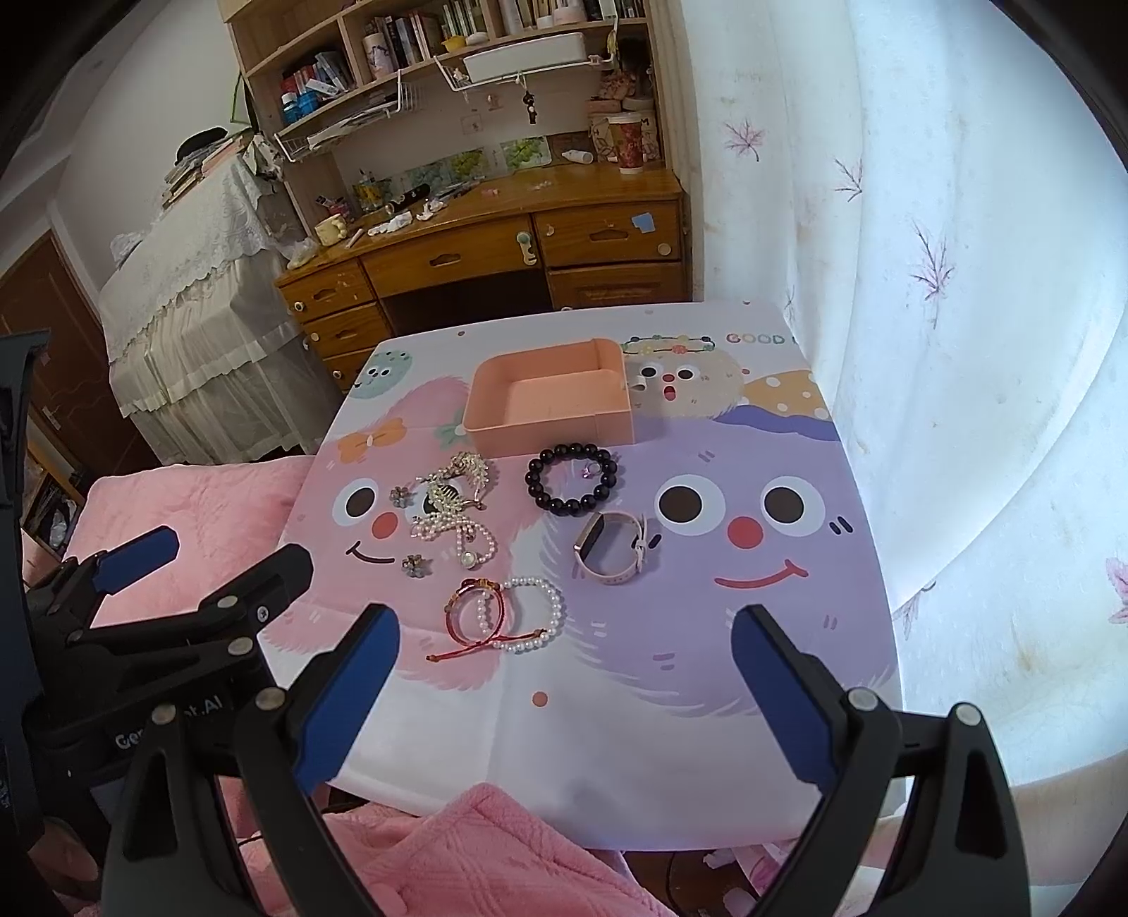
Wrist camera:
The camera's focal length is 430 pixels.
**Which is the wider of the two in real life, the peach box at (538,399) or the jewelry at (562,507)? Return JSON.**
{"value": "peach box"}

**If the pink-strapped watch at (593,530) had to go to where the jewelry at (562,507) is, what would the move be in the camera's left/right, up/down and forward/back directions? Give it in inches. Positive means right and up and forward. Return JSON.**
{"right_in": -1.1, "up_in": 0.7, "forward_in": 0.9}

